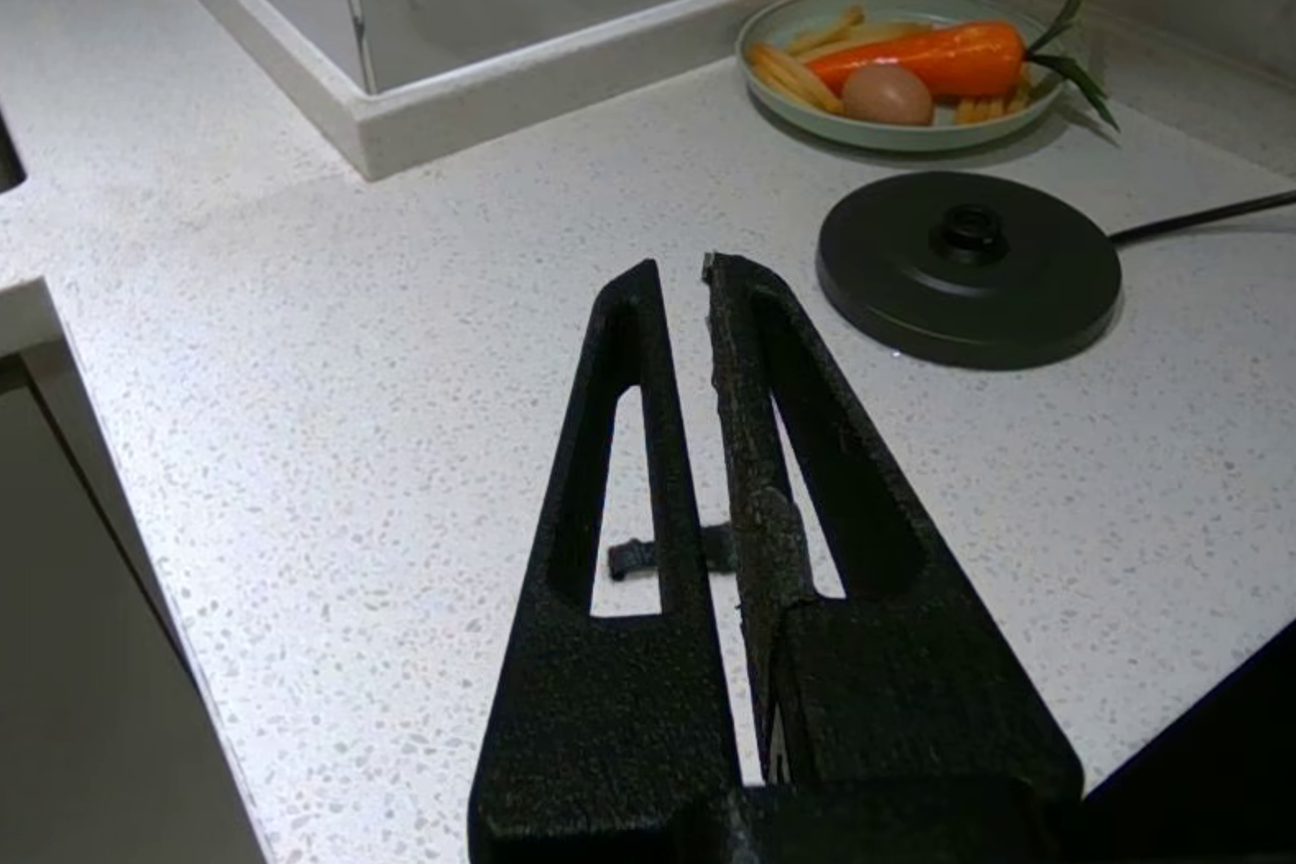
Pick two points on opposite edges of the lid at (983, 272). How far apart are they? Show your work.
True size: about 13.7 cm
Edge pixels: (818, 250), (1119, 290)
Size in pixels = sqrt((1119 - 818)^2 + (290 - 250)^2) = 304 px
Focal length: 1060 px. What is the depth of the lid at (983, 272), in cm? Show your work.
Depth = focal length * true size / size in pixels = 1060 * 13.7 / 304 = 47.8 cm
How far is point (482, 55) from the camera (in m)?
0.622
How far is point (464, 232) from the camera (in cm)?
56.4
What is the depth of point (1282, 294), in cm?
49.2
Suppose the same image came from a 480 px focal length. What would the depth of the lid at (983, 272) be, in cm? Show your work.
Depth = focal length * true size / size in pixels = 480 * 13.7 / 304 = 21.6 cm
